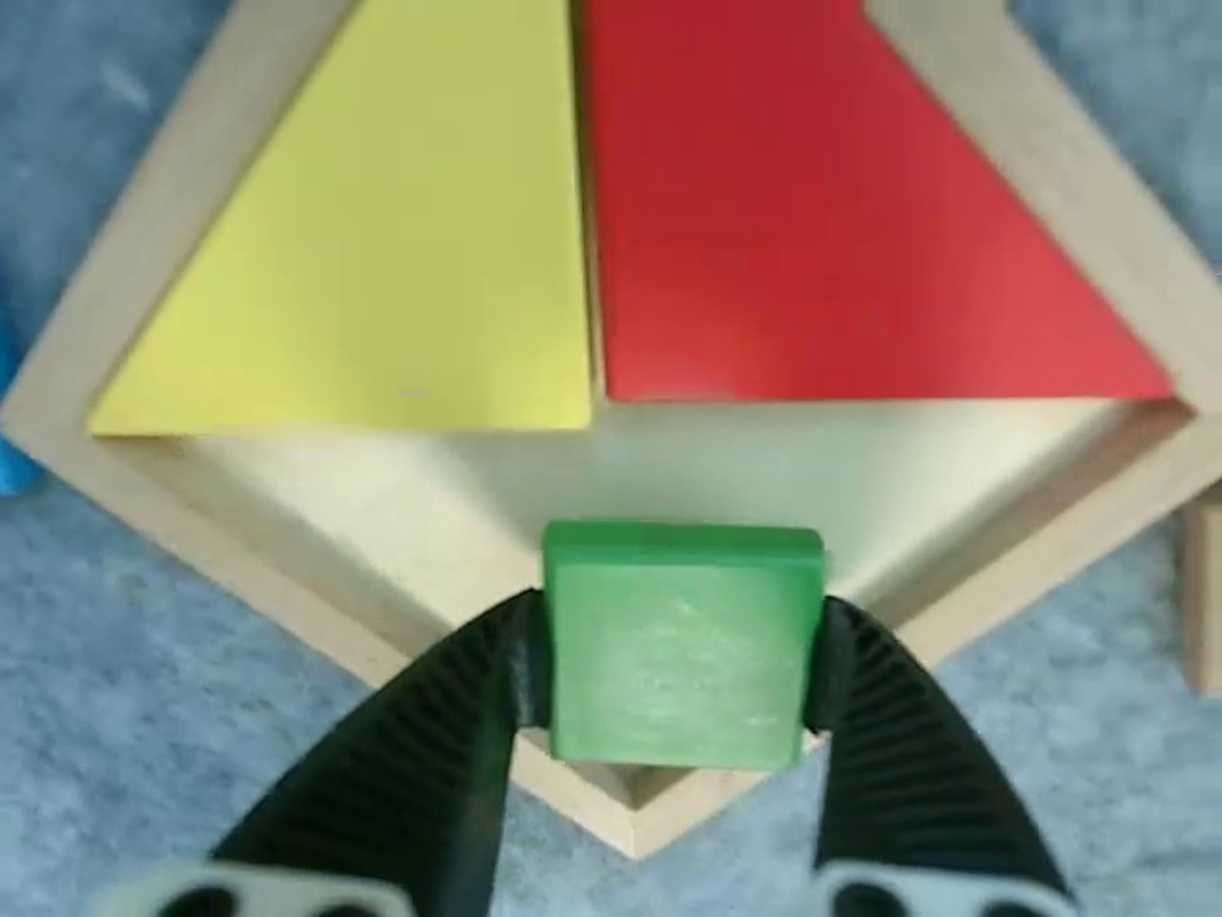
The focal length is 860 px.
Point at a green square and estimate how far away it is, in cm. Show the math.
Pixel: (686, 652)
Opposite edges: (548, 638), (811, 651)
Size in the image = √((811 − 548)² + (651 − 638)²) = 263 px
Physical size ≈ 3.4 cm
Distance = focal length × physical size / size in the image = 860 × 3.4 / 263 = 11.1 cm
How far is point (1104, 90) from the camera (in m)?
0.095
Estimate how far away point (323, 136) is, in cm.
9.6
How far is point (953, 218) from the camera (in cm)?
9.5
